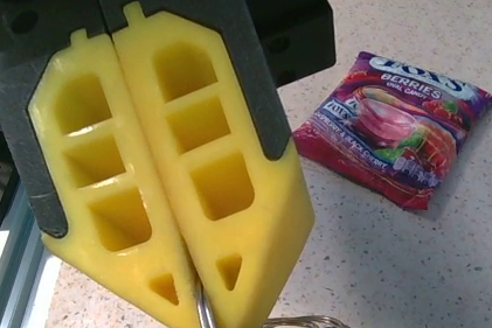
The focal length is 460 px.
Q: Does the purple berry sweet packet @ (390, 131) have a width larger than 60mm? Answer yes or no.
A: yes
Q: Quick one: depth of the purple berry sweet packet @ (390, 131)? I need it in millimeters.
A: 370
